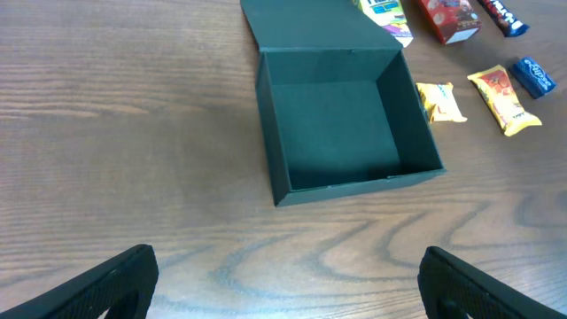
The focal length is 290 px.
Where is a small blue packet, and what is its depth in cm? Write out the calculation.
Pixel: (534, 75)
Opposite edges: (517, 61), (547, 93)
Size in the image = sqrt((547 - 517)^2 + (93 - 61)^2) = 44 px
Real size: about 7.5 cm
Depth = focal length * real size / size in the image = 290 * 7.5 / 44 = 49.4 cm
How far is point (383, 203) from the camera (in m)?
0.401
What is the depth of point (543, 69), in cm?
55.5
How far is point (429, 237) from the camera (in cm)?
39.7
